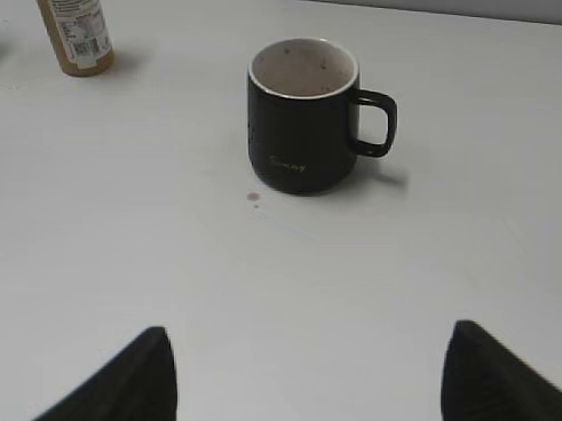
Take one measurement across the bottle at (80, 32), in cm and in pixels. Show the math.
True size ≈ 4.8 cm
Opposite edges: (51, 41), (105, 26)
Size in the image = √((105 − 51)² + (41 − 26)²) = 56 px
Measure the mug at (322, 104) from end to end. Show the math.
True size ≈ 11.5 cm
Opposite edges: (322, 39), (322, 191)
Size in the image = 191 − 39 = 152 px
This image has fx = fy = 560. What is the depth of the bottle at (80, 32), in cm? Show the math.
Distance = focal length × true size / size in the image = 560 × 4.8 / 56 = 48.0 cm
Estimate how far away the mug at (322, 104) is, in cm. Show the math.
Distance = focal length × true size / size in the image = 560 × 11.5 / 152 = 42.4 cm
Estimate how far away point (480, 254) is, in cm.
41.5
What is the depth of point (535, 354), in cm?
36.5
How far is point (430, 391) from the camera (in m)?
0.347
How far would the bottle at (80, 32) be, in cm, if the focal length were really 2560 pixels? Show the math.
Distance = focal length × true size / size in the image = 2560 × 4.8 / 56 = 219.4 cm
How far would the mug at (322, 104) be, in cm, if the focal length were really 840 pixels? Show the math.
Distance = focal length × true size / size in the image = 840 × 11.5 / 152 = 63.6 cm
